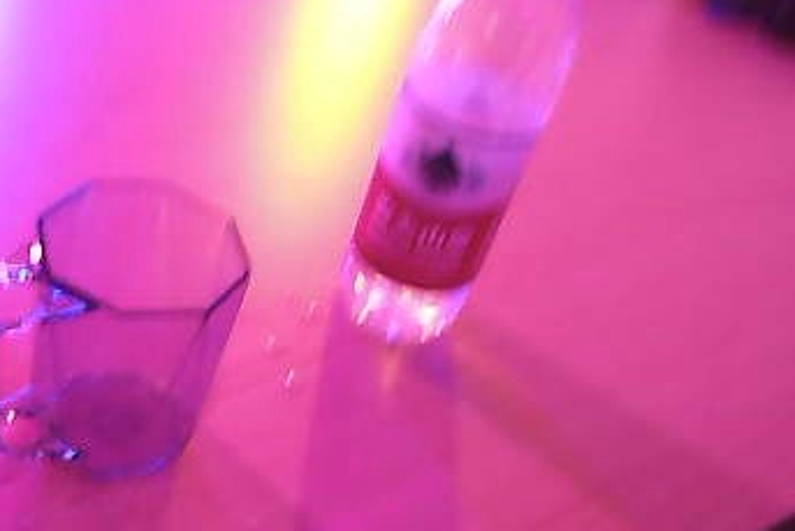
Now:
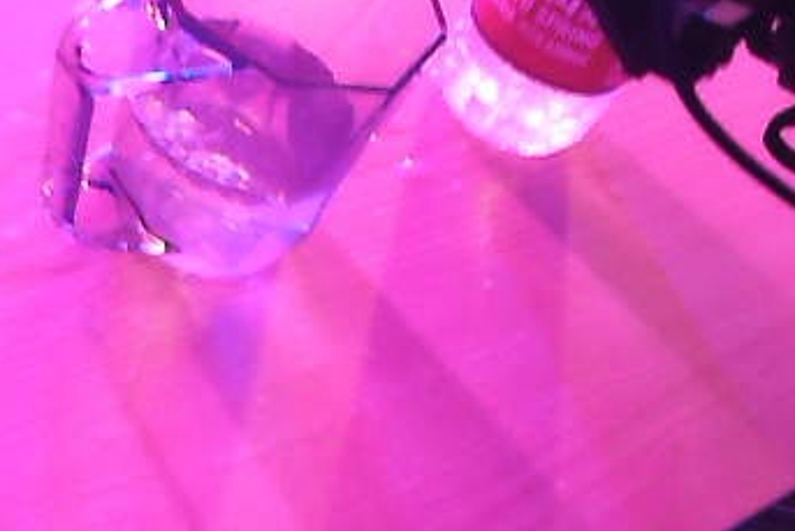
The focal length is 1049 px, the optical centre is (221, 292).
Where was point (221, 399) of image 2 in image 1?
out of view
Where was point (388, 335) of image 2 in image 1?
[269, 509]
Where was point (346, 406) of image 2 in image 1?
out of view
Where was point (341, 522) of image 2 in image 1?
out of view
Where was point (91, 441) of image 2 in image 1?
out of view
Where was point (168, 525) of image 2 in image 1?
out of view
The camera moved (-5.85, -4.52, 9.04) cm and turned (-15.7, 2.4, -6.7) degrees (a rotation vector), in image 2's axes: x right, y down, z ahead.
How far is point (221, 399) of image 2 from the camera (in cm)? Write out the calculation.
Match in image 1: out of view, so can't triangulate
Depth by eye ≈ 32.4 cm
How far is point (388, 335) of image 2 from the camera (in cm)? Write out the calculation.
Match in image 1: (269, 509)
Lens distortion: small
Without the rotation = (269, 509) rotated by (15.7, -2.4, 6.7) degrees = (216, 220)
Disparity in x = 216 − 388 = -172 px
Pixels from centre = 216 − 221 = -5 px
Depth = (focal length × move right − pixels from centre × move ahead) ÷ disparity = (1049 × (-5.85) − (-5) × 9.04) ÷ (-172) = (-6136.65 − (-45.2)) ÷ (-172) = -6091.45 ÷ (-172) = 35.4 cm
